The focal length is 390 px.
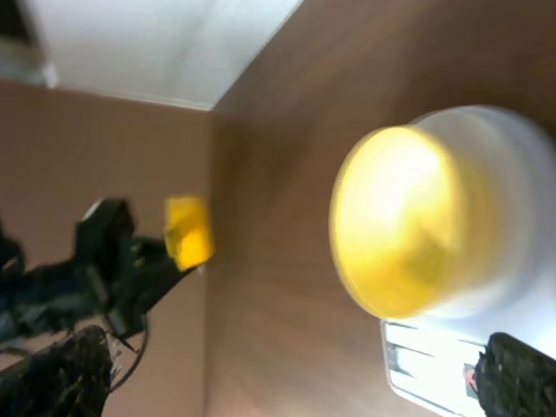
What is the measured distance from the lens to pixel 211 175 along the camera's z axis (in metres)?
0.995

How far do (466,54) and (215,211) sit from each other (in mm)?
725

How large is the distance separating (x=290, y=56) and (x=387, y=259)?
40.8 centimetres

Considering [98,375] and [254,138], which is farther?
[254,138]

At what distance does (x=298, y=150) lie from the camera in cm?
54.7

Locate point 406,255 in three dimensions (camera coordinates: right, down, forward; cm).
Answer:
(9.5, 3.5, 28.2)

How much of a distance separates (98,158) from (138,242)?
26.03 inches

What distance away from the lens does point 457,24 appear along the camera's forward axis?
0.984 feet

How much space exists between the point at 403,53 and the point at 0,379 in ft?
1.231

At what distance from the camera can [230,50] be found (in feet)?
2.382

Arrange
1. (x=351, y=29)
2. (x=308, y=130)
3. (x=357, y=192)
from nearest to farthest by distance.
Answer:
1. (x=357, y=192)
2. (x=351, y=29)
3. (x=308, y=130)

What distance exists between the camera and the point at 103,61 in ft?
2.600

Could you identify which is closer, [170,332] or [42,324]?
[42,324]

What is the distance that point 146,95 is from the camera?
94.9 cm

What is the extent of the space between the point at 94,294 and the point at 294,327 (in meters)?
0.291

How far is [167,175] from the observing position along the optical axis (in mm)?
992

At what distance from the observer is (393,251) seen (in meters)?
0.291

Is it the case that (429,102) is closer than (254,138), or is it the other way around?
(429,102)

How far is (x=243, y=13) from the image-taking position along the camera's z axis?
61.1 cm

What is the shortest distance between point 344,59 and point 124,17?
0.398 metres

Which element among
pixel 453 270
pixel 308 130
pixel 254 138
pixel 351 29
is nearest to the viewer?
pixel 453 270

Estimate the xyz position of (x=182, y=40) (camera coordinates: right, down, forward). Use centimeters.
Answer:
(-16.8, -29.9, 69.7)

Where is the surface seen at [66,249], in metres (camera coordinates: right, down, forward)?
(-0.479, 0.094, 0.908)
